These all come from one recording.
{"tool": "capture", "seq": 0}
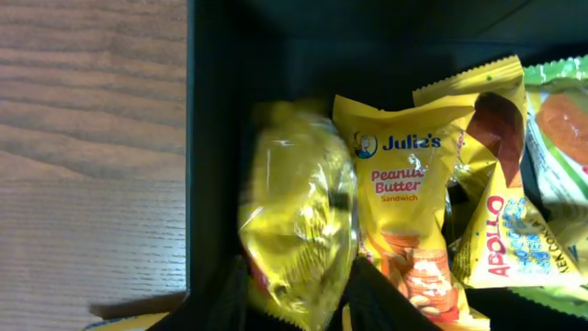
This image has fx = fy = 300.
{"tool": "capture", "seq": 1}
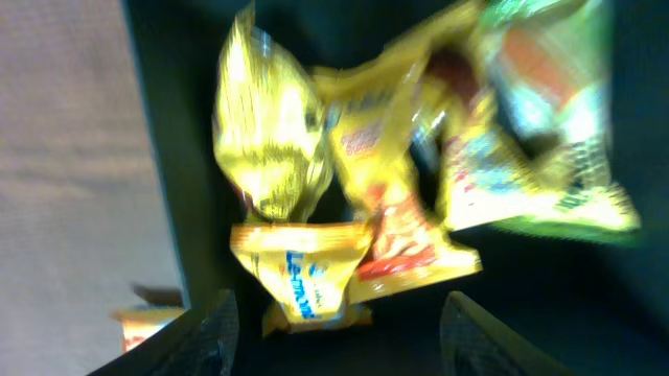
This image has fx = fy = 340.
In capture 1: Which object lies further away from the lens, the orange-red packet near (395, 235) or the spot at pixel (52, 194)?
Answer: Between the orange-red packet near (395, 235) and the spot at pixel (52, 194), the one lying at greater depth is the spot at pixel (52, 194).
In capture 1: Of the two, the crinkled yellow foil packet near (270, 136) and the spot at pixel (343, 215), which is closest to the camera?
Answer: The crinkled yellow foil packet near (270, 136) and the spot at pixel (343, 215) differ in depth, and the closer of them is the crinkled yellow foil packet near (270, 136).
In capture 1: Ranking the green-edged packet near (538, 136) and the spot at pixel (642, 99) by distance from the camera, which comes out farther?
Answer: When the green-edged packet near (538, 136) and the spot at pixel (642, 99) are compared by camera distance, the farther is the green-edged packet near (538, 136).
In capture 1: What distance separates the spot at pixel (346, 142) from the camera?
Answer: Measured from the camera, the spot at pixel (346, 142) is 164 mm away.
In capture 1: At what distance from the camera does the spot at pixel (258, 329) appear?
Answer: The estimated depth of the spot at pixel (258, 329) from the camera is 193 mm.
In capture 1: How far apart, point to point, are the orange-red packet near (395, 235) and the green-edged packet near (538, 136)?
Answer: Straight-line distance, the orange-red packet near (395, 235) to the green-edged packet near (538, 136): 91 mm.
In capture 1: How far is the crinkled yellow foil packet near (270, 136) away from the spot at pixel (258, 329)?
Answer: The actual distance between the crinkled yellow foil packet near (270, 136) and the spot at pixel (258, 329) is close to 110 mm.
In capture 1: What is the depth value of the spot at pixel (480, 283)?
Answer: The spot at pixel (480, 283) appears at a camera distance of 200 mm.
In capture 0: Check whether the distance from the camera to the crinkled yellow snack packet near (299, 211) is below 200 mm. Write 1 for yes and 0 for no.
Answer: 1
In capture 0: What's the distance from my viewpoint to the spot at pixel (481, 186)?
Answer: The spot at pixel (481, 186) lies at roughly 140 mm from the camera.
